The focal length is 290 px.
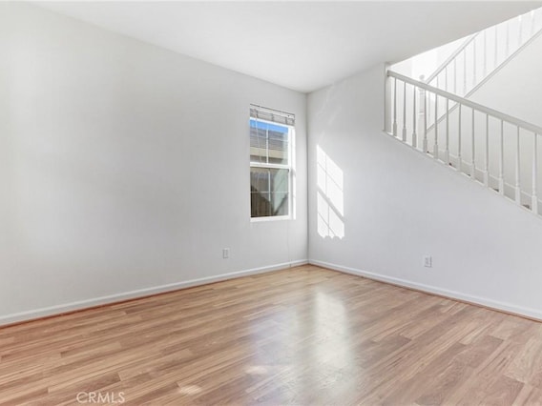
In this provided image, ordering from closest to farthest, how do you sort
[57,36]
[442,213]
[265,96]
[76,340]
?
[76,340], [57,36], [442,213], [265,96]

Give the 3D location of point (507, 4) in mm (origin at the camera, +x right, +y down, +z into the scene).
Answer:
(1960, -1657, 2498)

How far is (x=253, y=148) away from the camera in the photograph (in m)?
3.84

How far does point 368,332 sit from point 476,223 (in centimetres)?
161

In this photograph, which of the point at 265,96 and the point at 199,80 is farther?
the point at 265,96

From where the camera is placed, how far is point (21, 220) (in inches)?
88.5

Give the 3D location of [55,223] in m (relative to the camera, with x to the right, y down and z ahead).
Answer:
(-1.85, 0.18, 2.39)

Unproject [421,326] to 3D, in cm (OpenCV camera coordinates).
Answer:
(117, 97, 231)

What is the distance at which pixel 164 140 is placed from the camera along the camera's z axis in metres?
3.01

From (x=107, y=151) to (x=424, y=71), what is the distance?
4647 millimetres

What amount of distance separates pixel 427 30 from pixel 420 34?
0.08 metres

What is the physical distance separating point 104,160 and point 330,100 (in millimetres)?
3019

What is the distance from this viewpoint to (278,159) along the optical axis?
418 cm

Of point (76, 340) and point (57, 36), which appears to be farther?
point (57, 36)

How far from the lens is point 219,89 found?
136 inches

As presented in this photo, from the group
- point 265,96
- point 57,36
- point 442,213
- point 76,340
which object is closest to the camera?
point 76,340

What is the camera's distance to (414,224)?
329cm

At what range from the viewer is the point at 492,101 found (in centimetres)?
361

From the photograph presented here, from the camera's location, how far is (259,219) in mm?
3903

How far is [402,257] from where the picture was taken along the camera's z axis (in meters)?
3.39

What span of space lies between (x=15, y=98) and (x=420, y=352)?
3.54m

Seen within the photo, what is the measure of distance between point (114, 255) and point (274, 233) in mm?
2052
